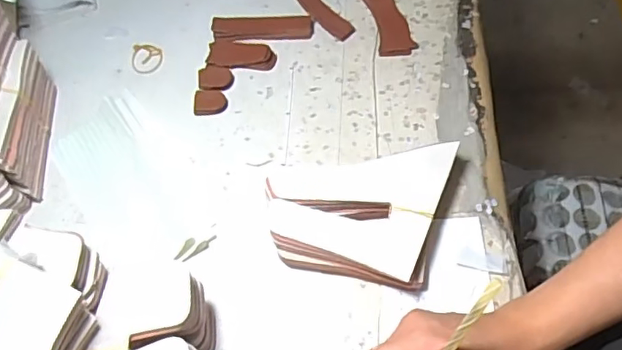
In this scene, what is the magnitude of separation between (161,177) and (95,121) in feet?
0.354

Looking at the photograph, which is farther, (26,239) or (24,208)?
(24,208)

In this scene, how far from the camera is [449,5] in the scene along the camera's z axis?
2.242 ft

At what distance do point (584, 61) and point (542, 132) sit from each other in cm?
33.5

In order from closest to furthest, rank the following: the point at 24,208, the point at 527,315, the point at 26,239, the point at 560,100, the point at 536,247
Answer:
1. the point at 527,315
2. the point at 26,239
3. the point at 24,208
4. the point at 536,247
5. the point at 560,100

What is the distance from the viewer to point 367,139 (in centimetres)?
59.0

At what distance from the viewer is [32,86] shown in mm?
585

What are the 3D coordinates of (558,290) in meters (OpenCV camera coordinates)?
(0.186, 0.087, 0.405)

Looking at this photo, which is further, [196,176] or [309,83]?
[309,83]

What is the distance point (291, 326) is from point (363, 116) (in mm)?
247

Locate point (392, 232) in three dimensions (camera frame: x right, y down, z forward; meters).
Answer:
(0.075, 0.052, 0.493)

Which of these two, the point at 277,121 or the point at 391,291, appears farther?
the point at 277,121

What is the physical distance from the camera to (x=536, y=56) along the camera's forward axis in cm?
178.8

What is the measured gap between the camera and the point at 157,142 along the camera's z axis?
23.33 inches

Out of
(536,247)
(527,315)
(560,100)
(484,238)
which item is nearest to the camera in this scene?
(527,315)

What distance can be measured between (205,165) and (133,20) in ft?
0.865

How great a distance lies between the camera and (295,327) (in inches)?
19.37

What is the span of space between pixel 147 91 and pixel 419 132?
323 millimetres

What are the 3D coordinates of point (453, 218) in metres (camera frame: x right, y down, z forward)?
(0.140, 0.043, 0.530)

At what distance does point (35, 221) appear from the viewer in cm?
57.5

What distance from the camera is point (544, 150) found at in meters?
1.583

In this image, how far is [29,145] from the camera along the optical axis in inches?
22.35

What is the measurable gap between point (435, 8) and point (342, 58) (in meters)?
0.144
